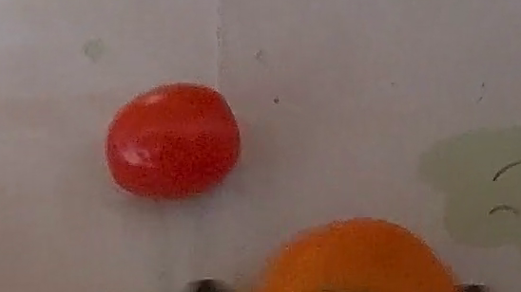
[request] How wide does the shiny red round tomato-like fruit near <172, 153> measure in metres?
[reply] 0.031 m.
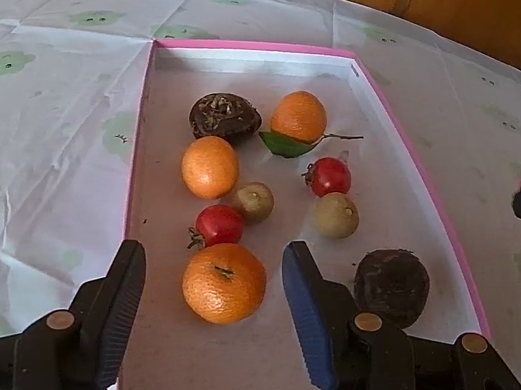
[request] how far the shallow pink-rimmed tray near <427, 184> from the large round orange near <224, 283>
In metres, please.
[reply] 0.157 m.
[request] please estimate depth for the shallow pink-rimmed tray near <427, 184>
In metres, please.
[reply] 0.220 m.
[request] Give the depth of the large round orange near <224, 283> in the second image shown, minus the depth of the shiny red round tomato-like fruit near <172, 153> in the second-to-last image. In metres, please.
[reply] 0.033 m.
